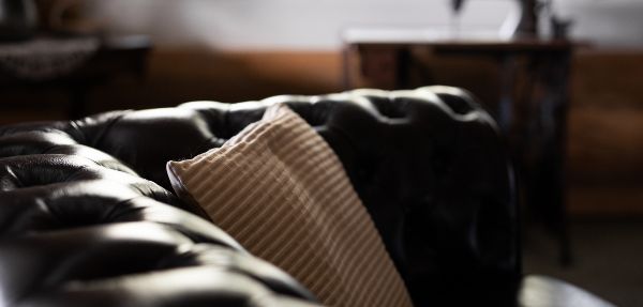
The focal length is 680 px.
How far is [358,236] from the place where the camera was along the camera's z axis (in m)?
0.83

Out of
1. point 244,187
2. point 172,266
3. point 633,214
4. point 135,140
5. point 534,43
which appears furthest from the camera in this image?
point 633,214

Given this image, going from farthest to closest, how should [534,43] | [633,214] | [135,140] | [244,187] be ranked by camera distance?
[633,214] > [534,43] > [135,140] > [244,187]

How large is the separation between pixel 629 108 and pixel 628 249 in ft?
2.17

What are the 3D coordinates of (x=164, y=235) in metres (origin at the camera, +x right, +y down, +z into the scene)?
(-0.11, 0.06, 0.48)

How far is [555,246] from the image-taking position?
2.27 meters

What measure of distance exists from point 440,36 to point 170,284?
1.83 metres

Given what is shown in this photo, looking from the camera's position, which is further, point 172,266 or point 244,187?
point 244,187

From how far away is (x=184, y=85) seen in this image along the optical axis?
263 centimetres

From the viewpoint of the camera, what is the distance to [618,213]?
2584mm

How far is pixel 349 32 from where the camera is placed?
2.36 meters

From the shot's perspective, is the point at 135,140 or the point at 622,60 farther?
the point at 622,60

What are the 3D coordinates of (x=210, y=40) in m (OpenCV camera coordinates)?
(-0.43, -0.44, 2.62)

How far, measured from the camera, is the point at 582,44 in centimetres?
201

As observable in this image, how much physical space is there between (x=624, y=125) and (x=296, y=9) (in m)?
1.35

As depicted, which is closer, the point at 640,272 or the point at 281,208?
the point at 281,208

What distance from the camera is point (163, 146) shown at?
2.88ft

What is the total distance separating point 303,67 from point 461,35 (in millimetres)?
699

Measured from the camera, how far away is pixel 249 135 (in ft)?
2.56

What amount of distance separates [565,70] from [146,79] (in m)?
1.50

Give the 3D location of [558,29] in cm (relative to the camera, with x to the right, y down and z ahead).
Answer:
(74, -39, 213)

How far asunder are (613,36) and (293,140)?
2.20 m

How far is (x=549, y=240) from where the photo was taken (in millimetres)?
2338
